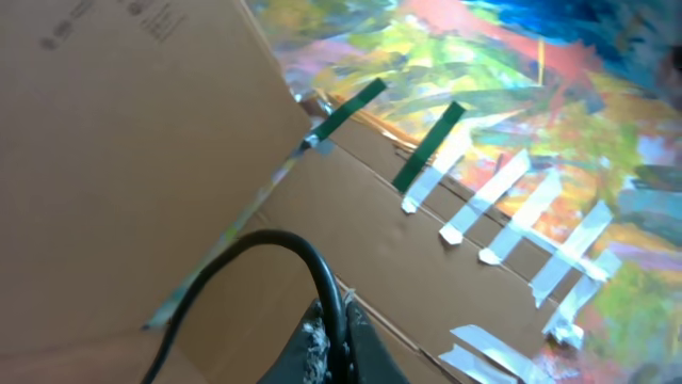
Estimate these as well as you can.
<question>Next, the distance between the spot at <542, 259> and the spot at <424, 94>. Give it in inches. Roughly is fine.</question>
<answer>22in</answer>
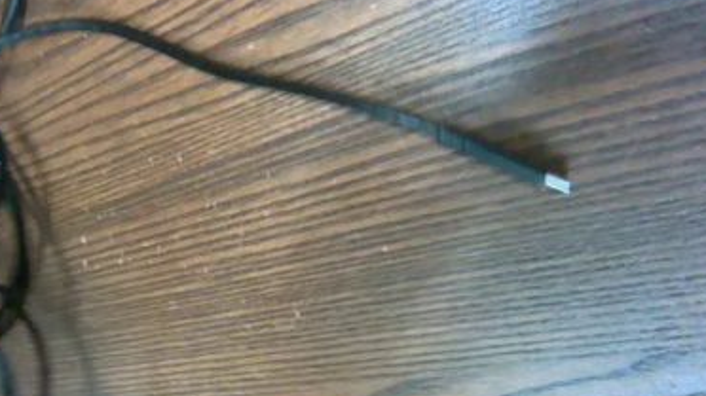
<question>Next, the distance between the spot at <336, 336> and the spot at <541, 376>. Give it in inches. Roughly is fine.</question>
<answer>3in</answer>
